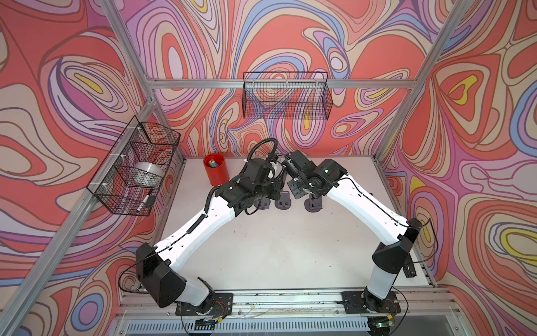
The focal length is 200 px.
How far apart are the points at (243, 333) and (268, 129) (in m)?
0.90
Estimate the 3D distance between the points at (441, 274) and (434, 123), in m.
0.61
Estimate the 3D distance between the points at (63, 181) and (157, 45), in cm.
59.7
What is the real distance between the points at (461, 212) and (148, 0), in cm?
130.6
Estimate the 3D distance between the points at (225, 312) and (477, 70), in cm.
116.1
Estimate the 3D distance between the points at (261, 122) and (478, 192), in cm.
90.2
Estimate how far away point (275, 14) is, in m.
0.75
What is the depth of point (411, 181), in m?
0.97
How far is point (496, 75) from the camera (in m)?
0.60
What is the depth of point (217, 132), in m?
1.14
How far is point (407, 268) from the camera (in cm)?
80.2
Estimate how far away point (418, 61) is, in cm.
85.2
